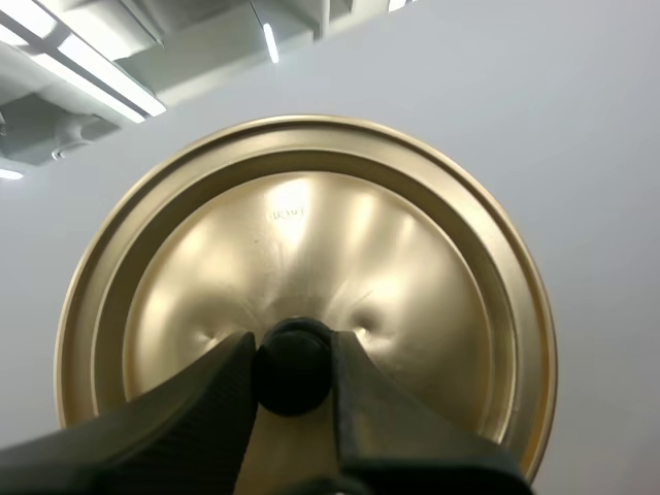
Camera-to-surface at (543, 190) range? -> About 40.9 centimetres.
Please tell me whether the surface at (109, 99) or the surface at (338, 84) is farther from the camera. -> The surface at (109, 99).
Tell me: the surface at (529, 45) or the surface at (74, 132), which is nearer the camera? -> The surface at (529, 45).
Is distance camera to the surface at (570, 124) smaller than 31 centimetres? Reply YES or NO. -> NO.
